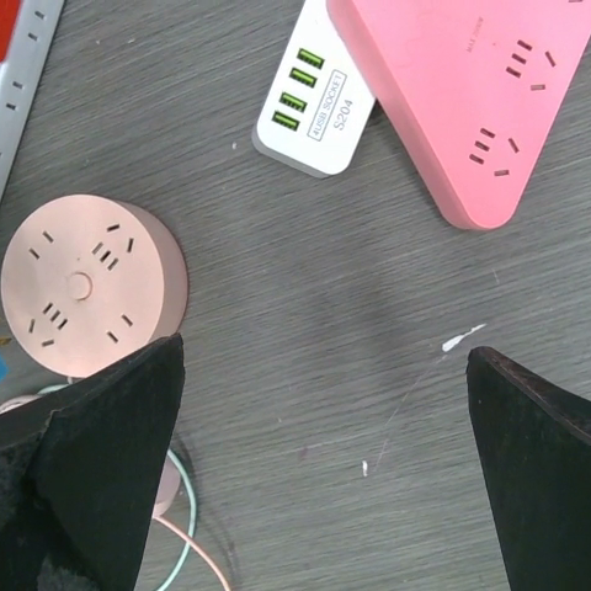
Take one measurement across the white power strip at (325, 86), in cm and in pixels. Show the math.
Actual size ~ 6.2 cm
Opposite edges: (293, 167), (343, 43)
Size in the image = sqrt((343 - 293)**2 + (167 - 43)**2) = 134 px
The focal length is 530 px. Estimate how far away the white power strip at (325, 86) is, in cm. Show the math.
Depth = focal length * actual size / size in the image = 530 * 6.2 / 134 = 24.5 cm
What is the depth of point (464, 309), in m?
0.282
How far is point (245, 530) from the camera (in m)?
0.307
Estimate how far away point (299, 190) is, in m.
0.296
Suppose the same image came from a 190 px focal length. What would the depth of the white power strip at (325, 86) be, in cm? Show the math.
Depth = focal length * actual size / size in the image = 190 * 6.2 / 134 = 8.8 cm
